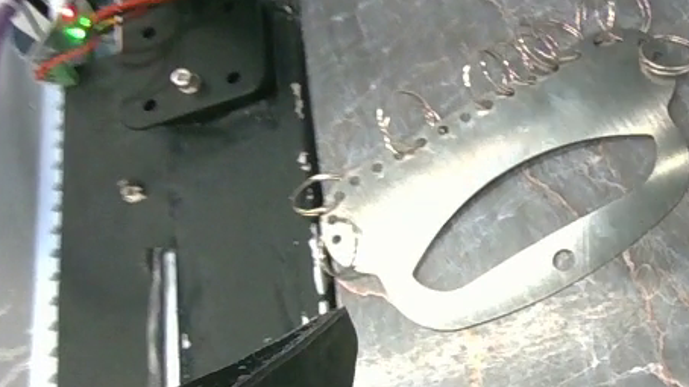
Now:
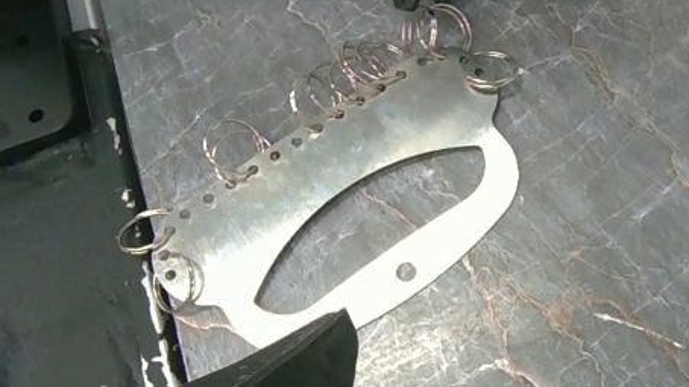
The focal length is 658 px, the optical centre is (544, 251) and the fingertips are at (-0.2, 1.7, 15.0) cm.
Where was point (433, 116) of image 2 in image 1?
[605, 100]
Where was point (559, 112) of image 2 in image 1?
out of view
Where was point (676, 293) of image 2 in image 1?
out of view
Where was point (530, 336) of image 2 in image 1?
[688, 343]
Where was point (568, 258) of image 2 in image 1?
out of view
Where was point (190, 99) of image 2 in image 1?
[368, 69]
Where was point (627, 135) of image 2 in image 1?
out of view
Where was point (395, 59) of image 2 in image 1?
[570, 39]
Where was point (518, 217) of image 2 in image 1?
[686, 215]
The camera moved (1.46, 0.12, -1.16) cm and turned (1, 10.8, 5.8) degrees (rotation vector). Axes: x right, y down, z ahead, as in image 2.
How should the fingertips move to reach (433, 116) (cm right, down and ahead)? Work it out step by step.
In image 1: (605, 100)
Lens distortion: small
With the camera's turn undone = (605, 100) rotated by (-1, -10.8, -5.8) degrees = (466, 113)
Parallax in x = 466 − 433 = 33 px
Pixels from centre = 466 − 544 = -78 px
Depth = (focal length × move right − pixels from centre × move ahead) ÷ parallax = (658 × 1.46 − (-78) × (-1.16)) ÷ 33 = (960.68 − 90.48) ÷ 33 = 870.2 ÷ 33 = 26.4 cm
Right of the camera = (x − centre x) × depth ÷ focal length = (433 − 544) × 26.4 ÷ 658 = -4.5 cm
Down from the camera = (y − centre y) × depth ÷ focal length = (116 − 251) × 26.4 ÷ 658 = -5.4 cm
From the fingertips = (right, down, depth) − fingertips = (-4.5, -5.4, 26.4) − (-0.2, 1.7, 15.0) = (-4.3, -7.1, 11.4) cm
Between the fingers? no
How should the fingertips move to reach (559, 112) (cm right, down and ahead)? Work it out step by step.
In image 1: out of view, so can't triangulate
Estimated depth ≈ 26.8 cm
Right of the camera = (x − centre x) × depth ÷ focal length = (559 − 544) × 26.8 ÷ 658 = 0.6 cm
Down from the camera = (y − centre y) × depth ÷ focal length = (112 − 251) × 26.8 ÷ 658 = -5.7 cm
From the fingertips = (right, down, depth) − fingertips = (0.6, -5.7, 26.8) − (-0.2, 1.7, 15.0) = (0.8, -7.4, 11.8) cm
Between the fingers? no
